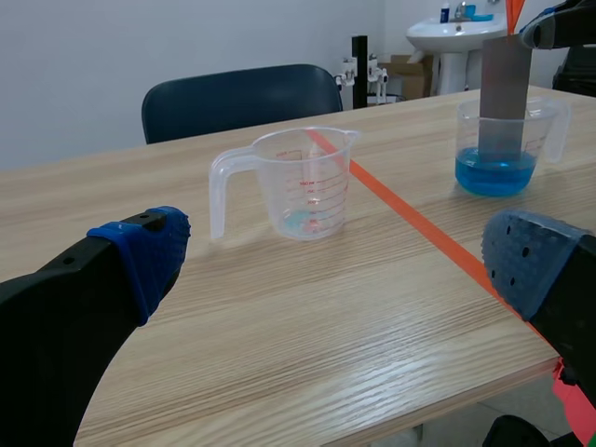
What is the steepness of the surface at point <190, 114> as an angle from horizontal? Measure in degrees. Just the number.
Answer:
64
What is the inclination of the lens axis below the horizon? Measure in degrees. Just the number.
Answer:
31
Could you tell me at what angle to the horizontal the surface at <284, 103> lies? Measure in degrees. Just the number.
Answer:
66
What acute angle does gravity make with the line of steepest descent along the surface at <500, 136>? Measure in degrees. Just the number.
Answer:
1
